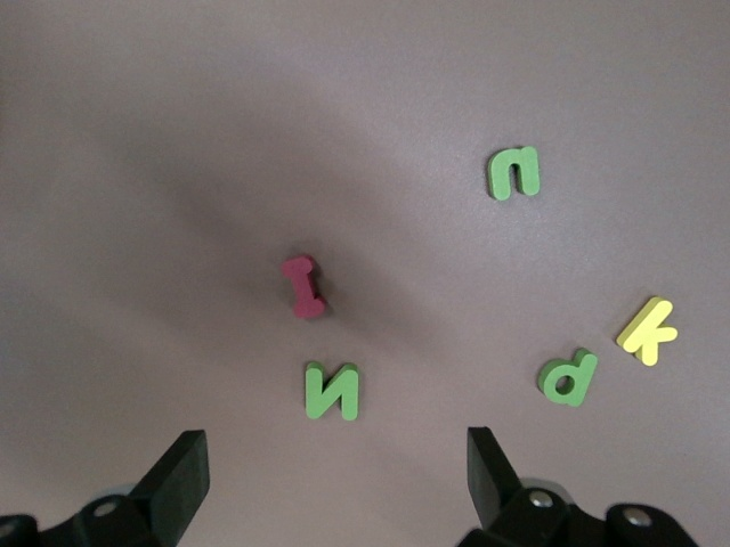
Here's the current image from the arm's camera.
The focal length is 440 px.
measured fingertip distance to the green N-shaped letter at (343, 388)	8.2 cm
